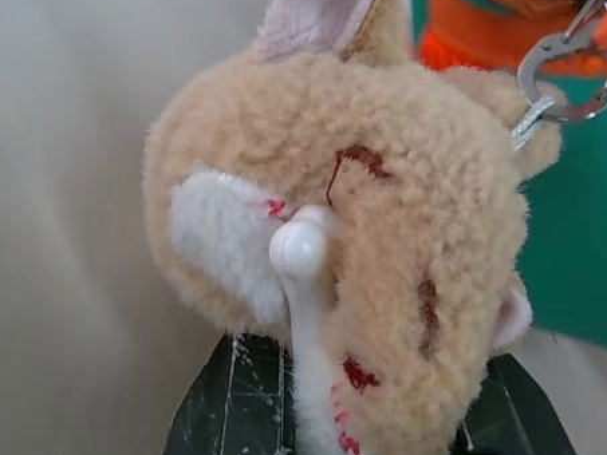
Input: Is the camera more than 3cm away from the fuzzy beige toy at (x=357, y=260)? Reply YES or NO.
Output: YES.
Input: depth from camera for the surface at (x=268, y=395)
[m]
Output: 0.063m.
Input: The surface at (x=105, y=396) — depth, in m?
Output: 0.084m.
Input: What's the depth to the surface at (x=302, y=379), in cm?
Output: 6.4cm.
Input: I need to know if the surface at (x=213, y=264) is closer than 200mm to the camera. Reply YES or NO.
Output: YES.
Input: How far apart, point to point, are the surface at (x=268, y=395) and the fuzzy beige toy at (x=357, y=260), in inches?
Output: 0.8in.
